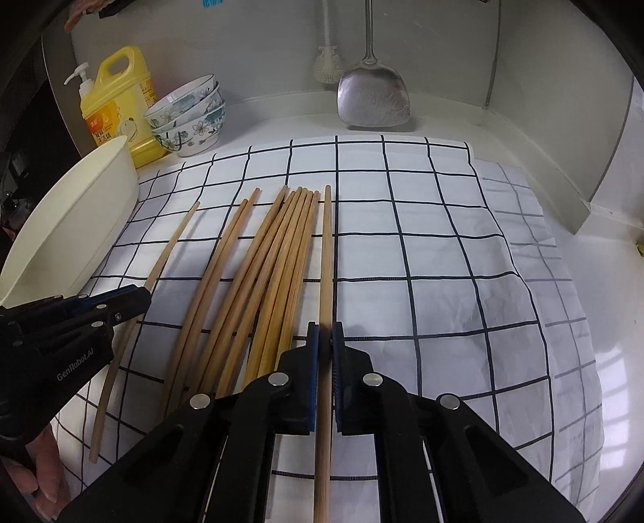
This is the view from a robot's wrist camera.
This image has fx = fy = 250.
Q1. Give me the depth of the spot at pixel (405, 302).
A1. 14.4 cm

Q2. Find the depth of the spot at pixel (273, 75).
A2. 28.1 cm

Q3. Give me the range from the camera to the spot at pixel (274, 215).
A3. 19.2 cm

